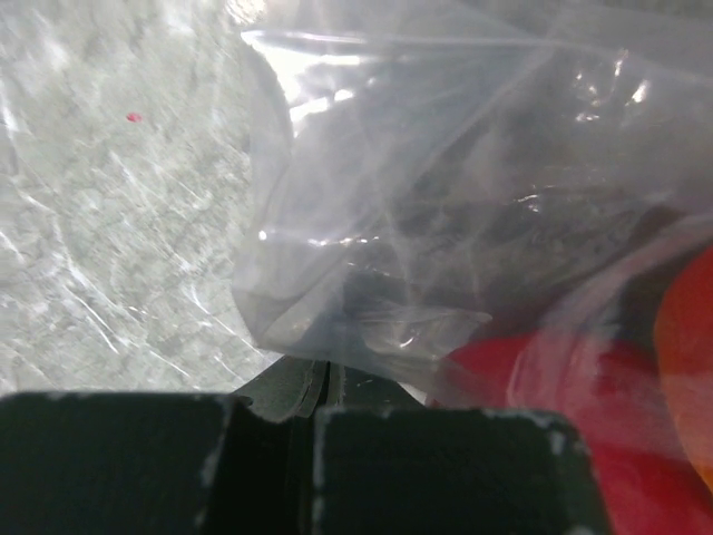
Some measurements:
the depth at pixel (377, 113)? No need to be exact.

10 centimeters

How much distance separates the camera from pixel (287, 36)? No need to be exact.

9 centimeters

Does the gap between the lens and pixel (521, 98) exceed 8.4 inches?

no

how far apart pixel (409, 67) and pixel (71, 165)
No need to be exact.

10 centimeters

